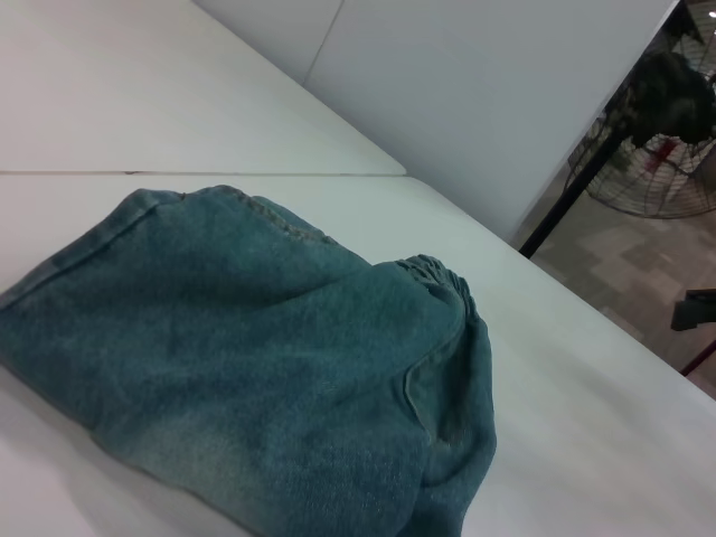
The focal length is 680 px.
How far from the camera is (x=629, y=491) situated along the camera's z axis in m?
0.481

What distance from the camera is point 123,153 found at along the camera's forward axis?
52.4 centimetres

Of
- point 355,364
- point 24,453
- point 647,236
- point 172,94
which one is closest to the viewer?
point 24,453

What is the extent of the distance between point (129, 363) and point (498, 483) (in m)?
0.233

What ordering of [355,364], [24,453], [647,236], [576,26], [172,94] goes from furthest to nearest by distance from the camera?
[647,236]
[576,26]
[172,94]
[355,364]
[24,453]

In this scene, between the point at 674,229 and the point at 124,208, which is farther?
the point at 674,229

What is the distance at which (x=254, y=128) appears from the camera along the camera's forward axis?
729 millimetres

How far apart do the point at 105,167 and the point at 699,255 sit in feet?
14.185

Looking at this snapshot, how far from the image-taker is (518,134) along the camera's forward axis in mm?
882

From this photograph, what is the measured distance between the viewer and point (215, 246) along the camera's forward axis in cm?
31.6

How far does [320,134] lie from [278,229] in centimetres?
51.1

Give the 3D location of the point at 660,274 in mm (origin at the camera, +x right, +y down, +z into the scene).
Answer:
(1661, 11, 3684)

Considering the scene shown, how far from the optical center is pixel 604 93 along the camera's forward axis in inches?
32.41

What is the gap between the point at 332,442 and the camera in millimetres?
292

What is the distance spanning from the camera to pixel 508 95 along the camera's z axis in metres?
0.878

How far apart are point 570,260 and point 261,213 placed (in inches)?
118.14

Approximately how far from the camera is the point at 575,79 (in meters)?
0.838

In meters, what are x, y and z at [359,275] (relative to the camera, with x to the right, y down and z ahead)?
(0.005, 0.002, 0.348)

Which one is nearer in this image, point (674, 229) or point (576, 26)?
point (576, 26)

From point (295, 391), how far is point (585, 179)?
1.667 m

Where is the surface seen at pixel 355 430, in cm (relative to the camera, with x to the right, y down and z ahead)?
(0.2, 7.0, 30.3)
